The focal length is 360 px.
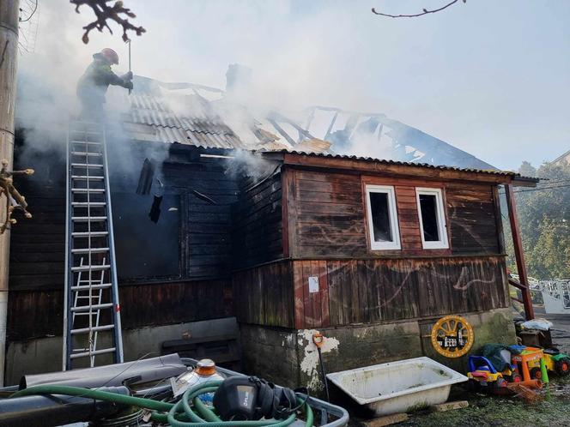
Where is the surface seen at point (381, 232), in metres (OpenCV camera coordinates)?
(2.16, 0.43, 8.06)

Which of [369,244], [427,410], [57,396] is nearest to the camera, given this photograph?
[57,396]

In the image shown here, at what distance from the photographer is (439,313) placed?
7.79m

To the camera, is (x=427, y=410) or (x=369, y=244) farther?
(x=369, y=244)

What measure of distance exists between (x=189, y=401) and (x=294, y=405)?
795 mm

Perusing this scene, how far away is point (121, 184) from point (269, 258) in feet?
12.8

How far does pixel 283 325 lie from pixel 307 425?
14.2 ft

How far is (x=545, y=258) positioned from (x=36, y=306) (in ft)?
110

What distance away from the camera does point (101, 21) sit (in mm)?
2975

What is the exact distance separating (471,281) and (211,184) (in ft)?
21.7

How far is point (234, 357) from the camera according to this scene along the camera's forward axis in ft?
26.8

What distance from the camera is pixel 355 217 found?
7395mm

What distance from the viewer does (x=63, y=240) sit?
745 centimetres

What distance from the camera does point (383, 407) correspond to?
220 inches

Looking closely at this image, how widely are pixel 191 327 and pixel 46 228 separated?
12.1 ft

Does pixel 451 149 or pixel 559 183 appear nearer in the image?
pixel 451 149

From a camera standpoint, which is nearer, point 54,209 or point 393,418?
point 393,418

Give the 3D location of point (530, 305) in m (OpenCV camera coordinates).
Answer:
(6.68, 2.51, 9.80)

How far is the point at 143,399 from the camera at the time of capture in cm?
244

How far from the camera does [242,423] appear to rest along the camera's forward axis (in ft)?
7.38

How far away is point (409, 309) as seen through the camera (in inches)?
295

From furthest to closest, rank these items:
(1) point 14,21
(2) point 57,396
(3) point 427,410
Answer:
(3) point 427,410
(1) point 14,21
(2) point 57,396

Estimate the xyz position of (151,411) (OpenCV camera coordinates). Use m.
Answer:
(-1.03, 1.54, 2.79)
